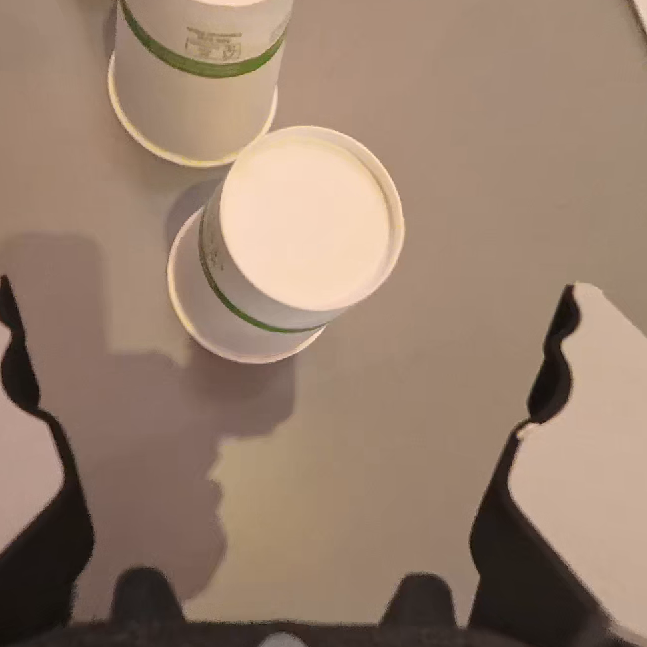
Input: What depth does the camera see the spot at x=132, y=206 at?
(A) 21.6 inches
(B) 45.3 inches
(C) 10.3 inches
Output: (C)
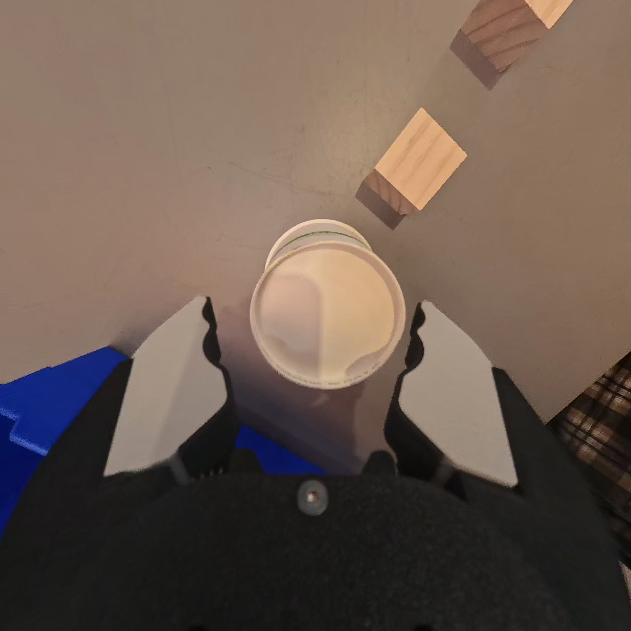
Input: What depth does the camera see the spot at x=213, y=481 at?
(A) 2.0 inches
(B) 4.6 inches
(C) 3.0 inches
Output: (A)
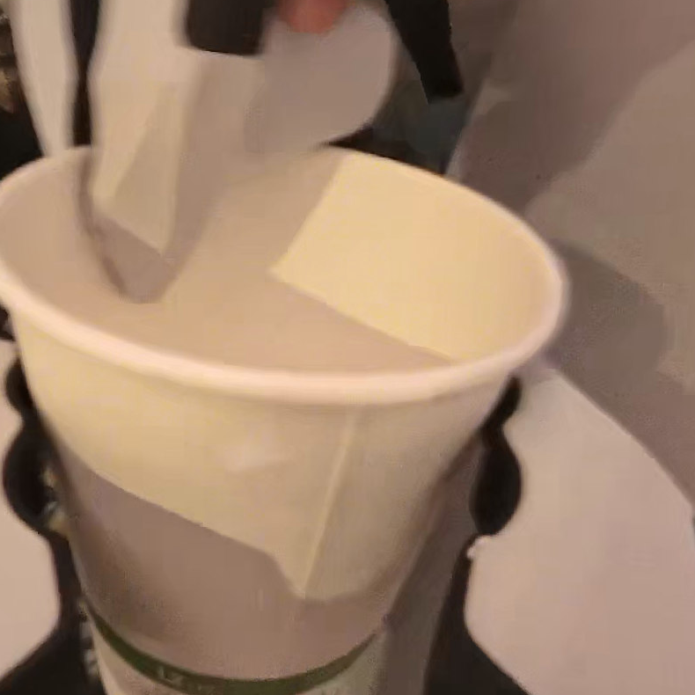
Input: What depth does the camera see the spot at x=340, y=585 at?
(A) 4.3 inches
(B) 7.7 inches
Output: (A)
